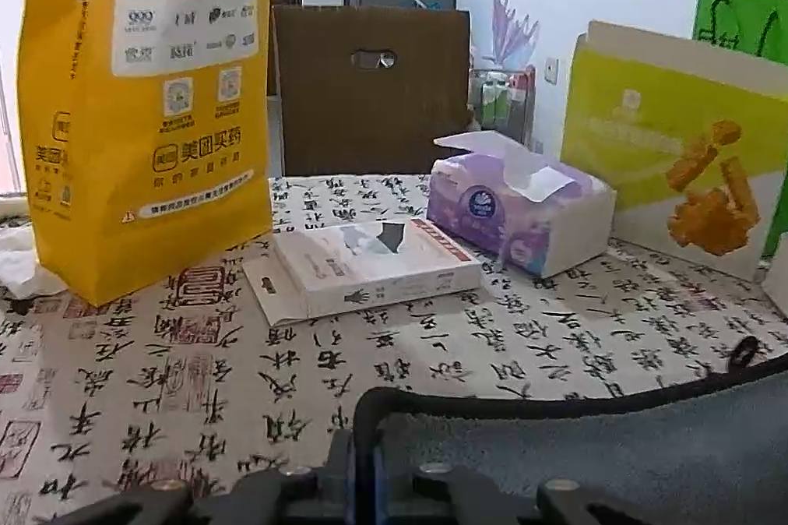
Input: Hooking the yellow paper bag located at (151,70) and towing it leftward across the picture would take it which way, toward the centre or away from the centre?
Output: away from the centre
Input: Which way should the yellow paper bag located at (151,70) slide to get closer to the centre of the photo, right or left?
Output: right
